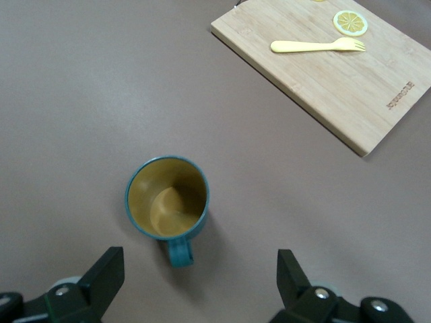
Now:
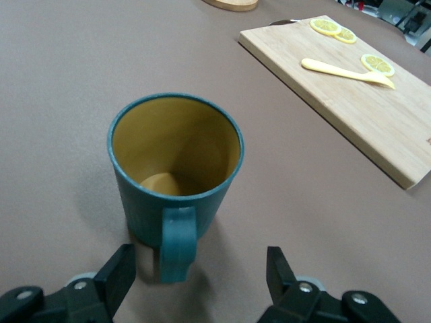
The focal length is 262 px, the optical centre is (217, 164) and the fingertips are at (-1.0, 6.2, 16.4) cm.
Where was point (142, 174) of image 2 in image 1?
[153, 195]
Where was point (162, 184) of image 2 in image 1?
[169, 197]
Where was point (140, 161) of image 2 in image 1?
[148, 191]
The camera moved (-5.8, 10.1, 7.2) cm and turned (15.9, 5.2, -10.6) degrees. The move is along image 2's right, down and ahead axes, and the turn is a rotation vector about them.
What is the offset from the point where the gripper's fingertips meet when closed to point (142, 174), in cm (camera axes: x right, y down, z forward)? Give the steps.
Same point in image 1: (153, 195)
Lens distortion: small
Without the rotation = (153, 195) rotated by (-15.9, -5.2, 10.6) degrees = (109, 259)
Disparity in y = 259 − 174 = 85 px
Pixels from centre = 259 − 164 = 95 px
Depth = (focal length × move down − pixels from centre × move ahead) / disparity = (262 × 10.1 − 95 × 7.2) / 85 = (2646.2 − 684) / 85 = 1962.2 / 85 = 23.1 cm
Right of the camera = (x − centre x) × depth / focal length = (142 − 217) × 23.1 / 262 = -6.6 cm
Down from the camera = (y − centre y) × depth / focal length = (174 − 164) × 23.1 / 262 = 0.9 cm
Offset = (right, down, depth) − fingertips = (-6.6, 0.9, 23.1) − (-1.0, 6.2, 16.4) = (-5.6, -5.3, 6.7) cm
Between the fingers? no
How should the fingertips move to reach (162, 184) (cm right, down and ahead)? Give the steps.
Same point in image 1: (169, 197)
Lens distortion: small
Without the rotation = (169, 197) rotated by (-15.9, -5.2, 10.6) degrees = (126, 264)
Disparity in y = 264 − 184 = 80 px
Pixels from centre = 264 − 164 = 100 px
Depth = (focal length × move down − pixels from centre × move ahead) / disparity = (262 × 10.1 − 100 × 7.2) / 80 = (2646.2 − 720) / 80 = 1926.2 / 80 = 24.1 cm
Right of the camera = (x − centre x) × depth / focal length = (162 − 217) × 24.1 / 262 = -5.1 cm
Down from the camera = (y − centre y) × depth / focal length = (184 − 164) × 24.1 / 262 = 1.8 cm
Offset = (right, down, depth) − fingertips = (-5.1, 1.8, 24.1) − (-1.0, 6.2, 16.4) = (-4.1, -4.4, 7.7) cm
Between the fingers? no
